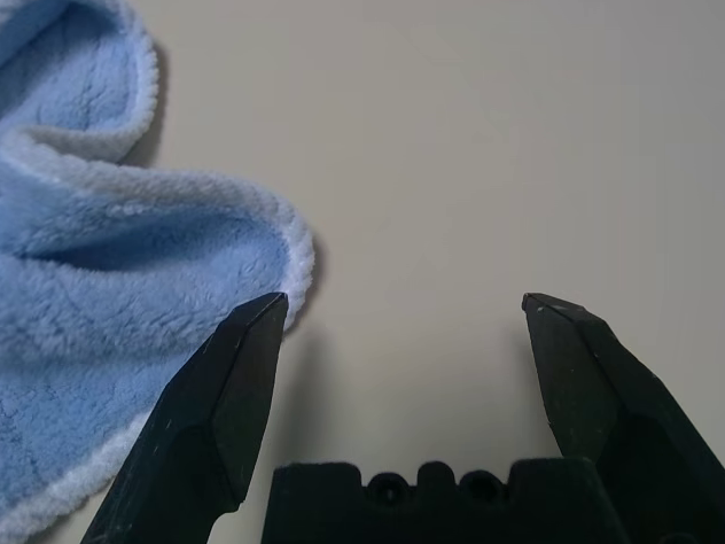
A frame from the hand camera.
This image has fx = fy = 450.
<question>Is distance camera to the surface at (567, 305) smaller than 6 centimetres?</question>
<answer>No</answer>
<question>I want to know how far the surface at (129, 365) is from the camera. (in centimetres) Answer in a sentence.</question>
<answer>The depth is 13.3 centimetres.</answer>
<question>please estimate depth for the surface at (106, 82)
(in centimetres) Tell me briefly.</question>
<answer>Looks like 16.9 centimetres.</answer>
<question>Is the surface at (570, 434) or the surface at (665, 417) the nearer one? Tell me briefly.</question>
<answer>The surface at (665, 417).</answer>
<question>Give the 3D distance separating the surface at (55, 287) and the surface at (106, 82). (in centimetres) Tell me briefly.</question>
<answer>Close to 8.8 centimetres.</answer>
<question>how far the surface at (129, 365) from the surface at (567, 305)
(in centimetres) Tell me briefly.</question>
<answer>About 12.3 centimetres, straight-line.</answer>
